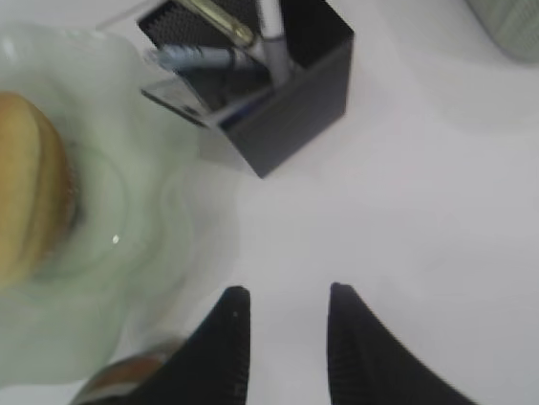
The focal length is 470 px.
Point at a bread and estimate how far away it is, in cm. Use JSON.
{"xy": [23, 194], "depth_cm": 25.9}
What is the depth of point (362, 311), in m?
0.102
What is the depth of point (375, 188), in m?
0.299
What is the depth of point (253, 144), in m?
0.236
